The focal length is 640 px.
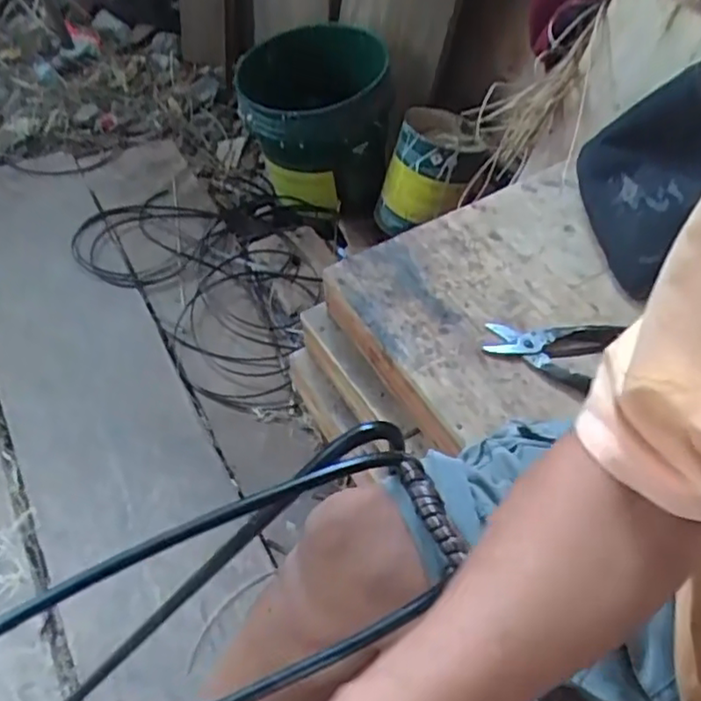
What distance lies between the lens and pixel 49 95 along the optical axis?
1.725 metres

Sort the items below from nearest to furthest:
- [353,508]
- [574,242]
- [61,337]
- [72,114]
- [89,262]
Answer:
[353,508], [574,242], [61,337], [89,262], [72,114]

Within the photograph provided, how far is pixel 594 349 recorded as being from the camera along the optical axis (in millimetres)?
657

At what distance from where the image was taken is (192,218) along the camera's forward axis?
1254 millimetres

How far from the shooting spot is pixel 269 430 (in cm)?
97.2

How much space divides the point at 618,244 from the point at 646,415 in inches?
18.77

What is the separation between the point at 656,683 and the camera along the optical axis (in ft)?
1.286

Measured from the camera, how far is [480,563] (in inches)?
11.61

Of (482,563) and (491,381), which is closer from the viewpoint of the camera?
(482,563)

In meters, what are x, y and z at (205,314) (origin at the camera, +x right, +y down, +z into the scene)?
(-0.246, -0.062, 1.097)

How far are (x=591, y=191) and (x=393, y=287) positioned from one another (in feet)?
0.828

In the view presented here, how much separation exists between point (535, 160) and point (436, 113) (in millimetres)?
385

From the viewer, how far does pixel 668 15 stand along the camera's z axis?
801mm

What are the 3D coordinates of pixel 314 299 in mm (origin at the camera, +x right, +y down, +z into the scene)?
(-61, -89, 1111)

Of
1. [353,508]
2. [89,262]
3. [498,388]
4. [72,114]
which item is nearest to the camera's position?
[353,508]

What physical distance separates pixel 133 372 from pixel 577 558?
840 millimetres

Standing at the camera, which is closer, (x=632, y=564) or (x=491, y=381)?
(x=632, y=564)

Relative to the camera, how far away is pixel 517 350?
0.651 meters

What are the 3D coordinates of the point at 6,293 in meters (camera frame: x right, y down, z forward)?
(-0.587, -0.097, 1.099)

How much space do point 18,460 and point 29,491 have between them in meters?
0.076

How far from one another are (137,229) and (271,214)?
0.286 metres

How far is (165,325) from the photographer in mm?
1079

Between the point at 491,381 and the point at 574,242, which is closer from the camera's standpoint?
the point at 491,381
